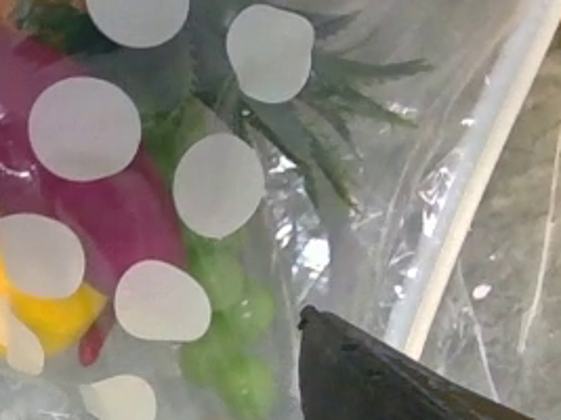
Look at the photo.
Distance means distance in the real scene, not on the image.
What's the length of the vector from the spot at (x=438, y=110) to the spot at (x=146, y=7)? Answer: approximately 0.100 metres
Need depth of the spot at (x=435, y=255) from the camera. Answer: approximately 0.298 metres
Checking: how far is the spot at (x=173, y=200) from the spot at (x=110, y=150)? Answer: approximately 0.023 metres
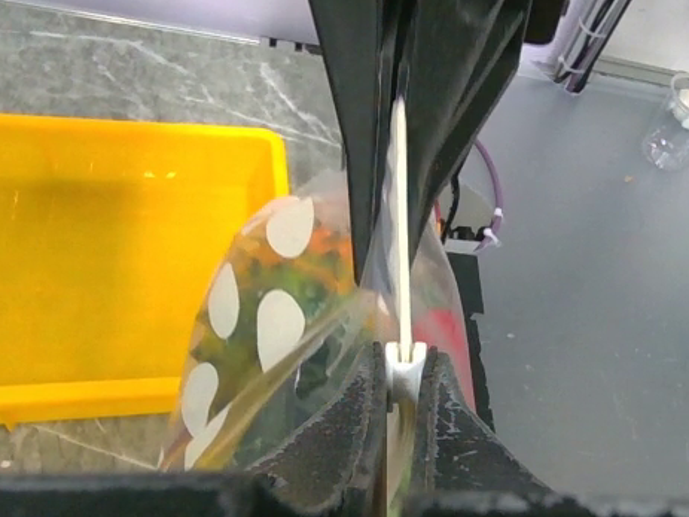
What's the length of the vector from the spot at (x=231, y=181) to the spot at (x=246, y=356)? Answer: approximately 0.398 metres
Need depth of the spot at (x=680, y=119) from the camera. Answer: approximately 0.800 metres
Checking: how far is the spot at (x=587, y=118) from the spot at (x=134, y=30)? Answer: approximately 0.531 metres
